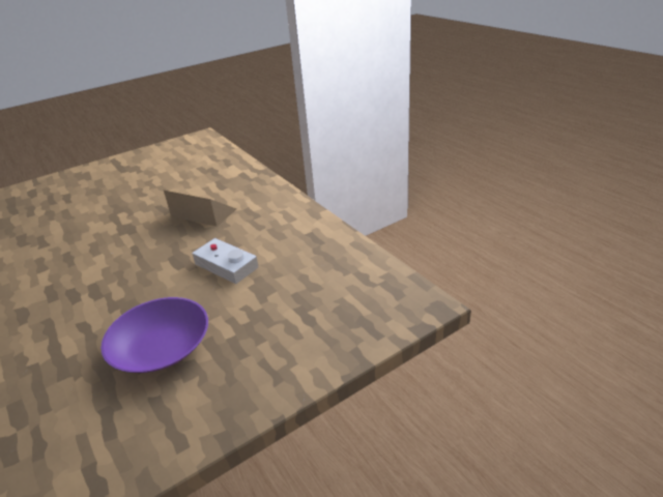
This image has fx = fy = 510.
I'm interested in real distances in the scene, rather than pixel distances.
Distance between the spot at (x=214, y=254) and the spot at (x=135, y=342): 0.199 metres
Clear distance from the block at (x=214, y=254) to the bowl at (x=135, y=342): 0.085 metres
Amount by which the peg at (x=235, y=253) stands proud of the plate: 0.010 metres
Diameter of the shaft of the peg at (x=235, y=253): 0.026 metres
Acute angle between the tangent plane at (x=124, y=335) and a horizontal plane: 38 degrees
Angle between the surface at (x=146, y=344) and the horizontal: 0 degrees
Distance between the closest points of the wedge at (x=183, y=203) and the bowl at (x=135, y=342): 0.241 metres
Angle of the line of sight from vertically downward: 55 degrees
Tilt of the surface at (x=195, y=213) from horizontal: 90 degrees
